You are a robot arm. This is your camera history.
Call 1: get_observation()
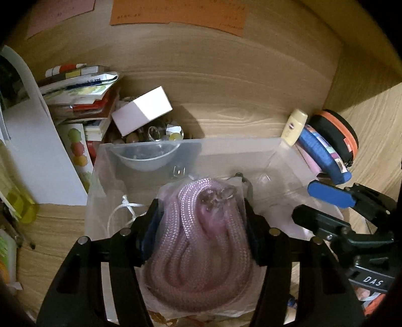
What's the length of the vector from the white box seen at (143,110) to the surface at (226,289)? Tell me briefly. approx 0.186 m
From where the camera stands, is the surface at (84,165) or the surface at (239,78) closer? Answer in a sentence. The surface at (84,165) is closest.
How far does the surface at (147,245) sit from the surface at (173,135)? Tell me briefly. Around 0.157 m, point to point.
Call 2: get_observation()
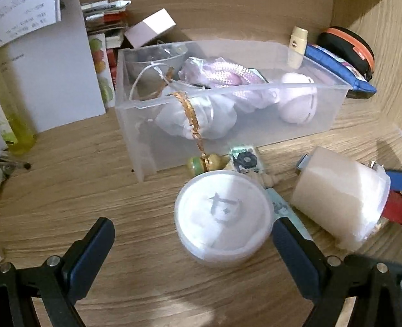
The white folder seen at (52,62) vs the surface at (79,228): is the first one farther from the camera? yes
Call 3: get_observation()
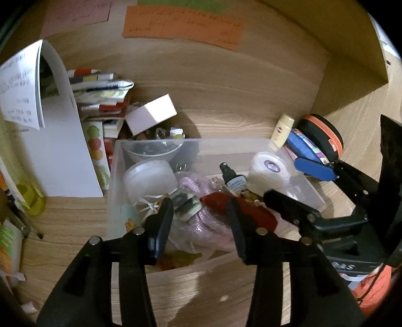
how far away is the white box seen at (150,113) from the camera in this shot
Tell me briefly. Estimated at 0.202 m.
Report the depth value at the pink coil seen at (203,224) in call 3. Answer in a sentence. Its depth is about 0.128 m.
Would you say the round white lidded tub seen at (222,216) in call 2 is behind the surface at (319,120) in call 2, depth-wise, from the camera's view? no
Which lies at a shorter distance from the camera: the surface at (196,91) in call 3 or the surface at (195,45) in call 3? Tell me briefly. The surface at (195,45) in call 3, it seems.
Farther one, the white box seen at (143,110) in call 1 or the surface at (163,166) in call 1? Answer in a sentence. My answer is the surface at (163,166) in call 1.
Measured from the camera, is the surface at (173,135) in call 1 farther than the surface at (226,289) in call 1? yes
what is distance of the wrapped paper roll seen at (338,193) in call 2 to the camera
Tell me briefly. Roughly 0.107 m.
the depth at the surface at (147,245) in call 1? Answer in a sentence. It's 0.072 m away.
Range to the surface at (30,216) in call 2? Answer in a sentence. It's roughly 0.135 m from the lens.
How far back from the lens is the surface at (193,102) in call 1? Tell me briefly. Approximately 0.254 m.
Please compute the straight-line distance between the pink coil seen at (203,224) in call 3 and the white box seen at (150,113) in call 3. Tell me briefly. 0.161 m or so.
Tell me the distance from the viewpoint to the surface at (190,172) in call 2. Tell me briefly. Roughly 0.174 m.
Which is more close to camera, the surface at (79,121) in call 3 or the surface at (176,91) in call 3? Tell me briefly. The surface at (79,121) in call 3.
